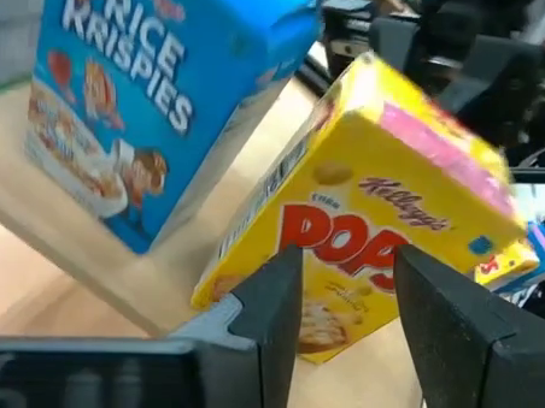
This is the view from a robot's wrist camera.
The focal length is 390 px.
claw alignment to the yellow cereal box at [386, 179]: right by 11 millimeters; up by 18 millimeters
the blue box at [173, 51] side relative to gripper (left/right): left
forward gap from the jaw tips along the tool axis to the blue box at [173, 51]: 30 millimeters
fingers to the yellow cereal box at [386, 179] forward along the gripper's axis: 20 millimeters
